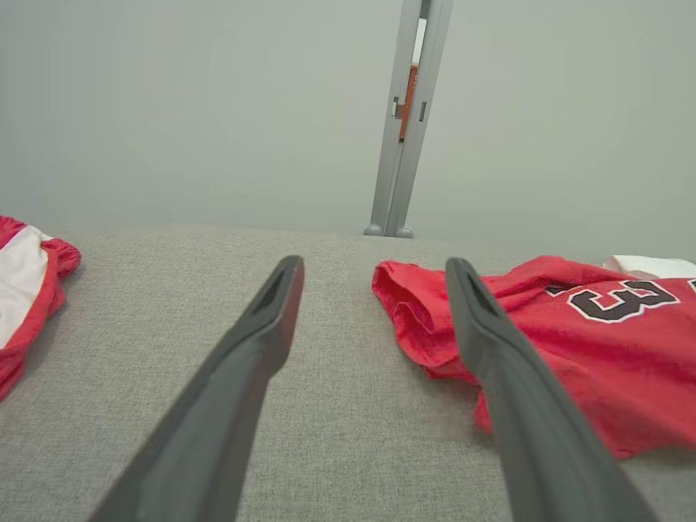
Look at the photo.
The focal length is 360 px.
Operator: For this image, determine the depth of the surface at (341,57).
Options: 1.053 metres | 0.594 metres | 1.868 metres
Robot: 0.594 metres
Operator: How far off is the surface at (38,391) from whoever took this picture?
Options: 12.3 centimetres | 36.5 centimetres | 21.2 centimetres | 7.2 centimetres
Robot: 21.2 centimetres
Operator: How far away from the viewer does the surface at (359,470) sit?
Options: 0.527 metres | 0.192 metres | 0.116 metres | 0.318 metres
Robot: 0.192 metres
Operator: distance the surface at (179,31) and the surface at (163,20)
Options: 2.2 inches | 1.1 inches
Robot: 1.1 inches
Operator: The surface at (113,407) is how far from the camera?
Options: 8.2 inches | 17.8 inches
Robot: 8.2 inches
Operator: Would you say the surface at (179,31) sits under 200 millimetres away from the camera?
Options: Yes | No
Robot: No
